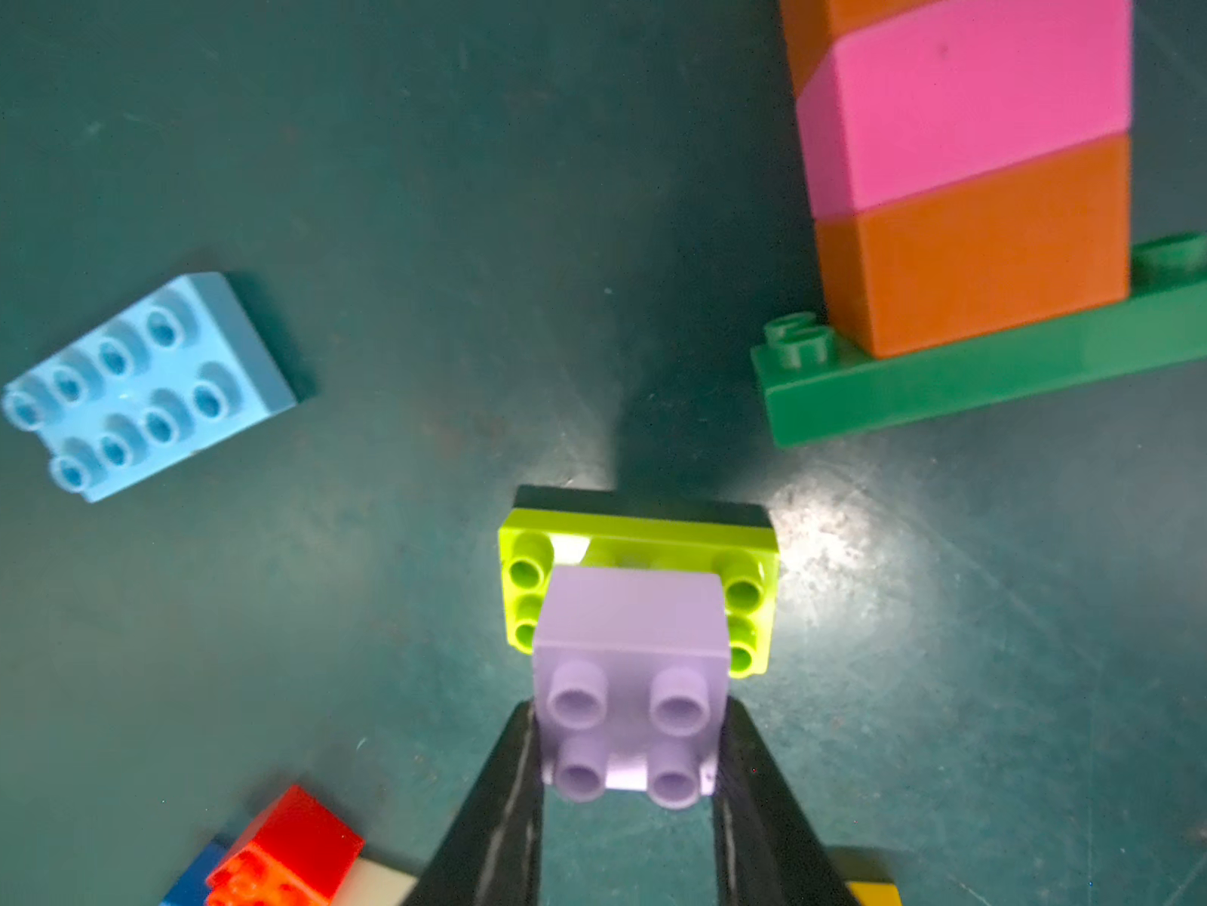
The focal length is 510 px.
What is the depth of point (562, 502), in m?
0.121
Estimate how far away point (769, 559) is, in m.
0.108
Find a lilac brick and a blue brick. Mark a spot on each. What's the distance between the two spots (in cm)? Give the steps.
Lilac brick: at (631, 636), depth ~ 8.5 cm
Blue brick: at (169, 379), depth ~ 11.9 cm
Offset in the image plane ~ 11.6 cm
Depth offset = 11.9 - 8.5 = 3.4 cm
Total distance = sqrt(offset in the image plane**2 + depth offset**2) = sqrt(11.6**2 + 3.4**2) = 12.1 cm
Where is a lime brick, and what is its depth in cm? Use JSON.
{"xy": [546, 539], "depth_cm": 11.3}
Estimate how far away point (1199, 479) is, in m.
0.103
